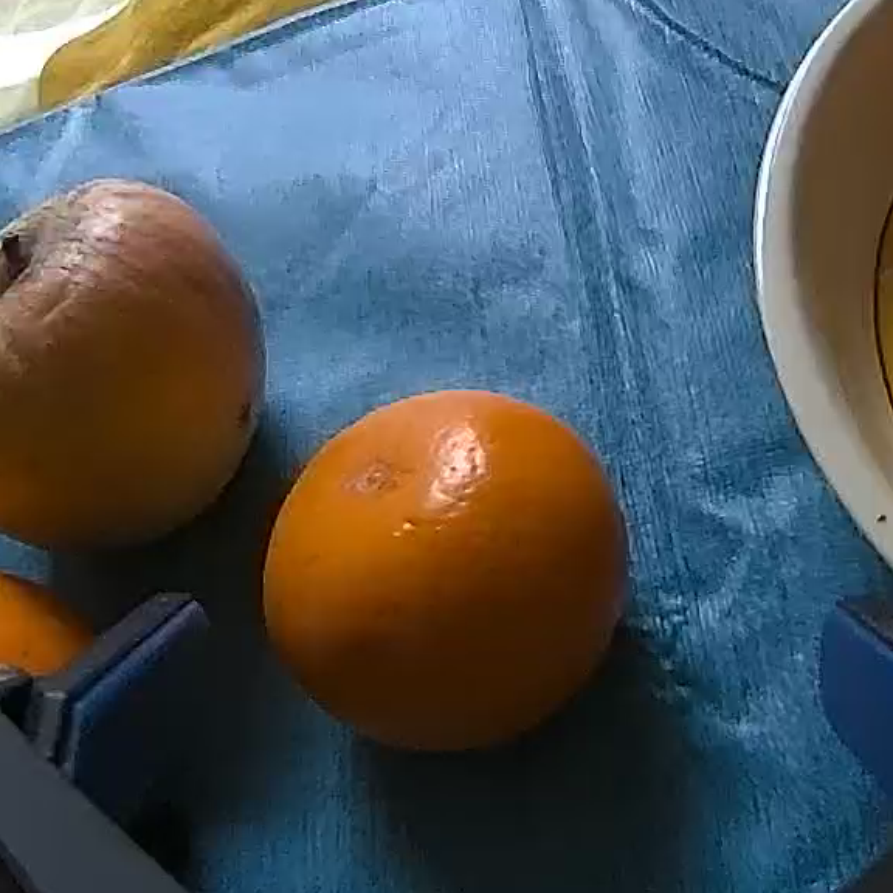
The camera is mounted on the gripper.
### What does the small orange fruit at pixel (451, 544) measure across? A rough figure will do.
around 6 cm

